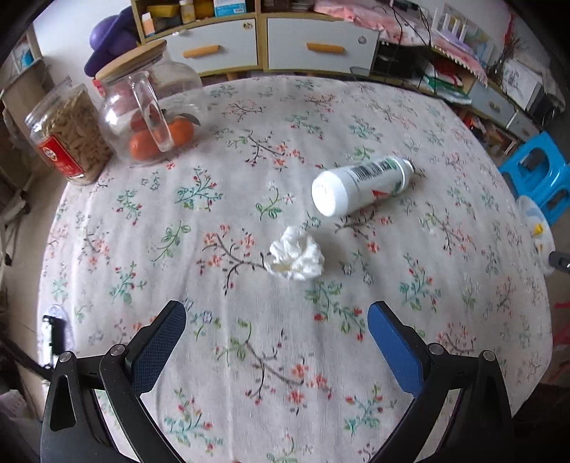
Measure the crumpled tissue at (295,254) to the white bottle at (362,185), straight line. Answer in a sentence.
The distance from the crumpled tissue at (295,254) to the white bottle at (362,185) is 6.8 cm.
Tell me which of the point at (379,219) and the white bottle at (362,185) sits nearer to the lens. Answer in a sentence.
Comparing the point at (379,219) and the white bottle at (362,185), the smaller distance from the camera belongs to the white bottle at (362,185).
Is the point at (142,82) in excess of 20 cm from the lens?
No.
